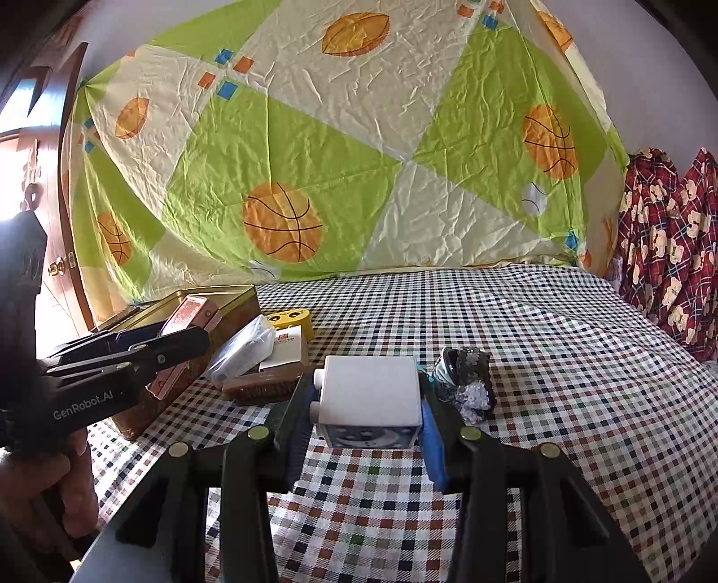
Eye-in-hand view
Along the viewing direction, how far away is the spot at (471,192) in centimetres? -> Depth: 44 cm.
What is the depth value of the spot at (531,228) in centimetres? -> Estimated at 45 cm.
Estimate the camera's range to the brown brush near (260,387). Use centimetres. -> 21 cm or so.
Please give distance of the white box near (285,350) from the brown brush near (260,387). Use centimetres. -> About 5 cm apart.
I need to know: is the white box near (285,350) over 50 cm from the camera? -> No.
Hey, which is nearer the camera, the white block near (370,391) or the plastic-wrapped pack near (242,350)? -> Should be the white block.
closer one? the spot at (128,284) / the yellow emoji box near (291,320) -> The yellow emoji box near (291,320) is closer to the camera.
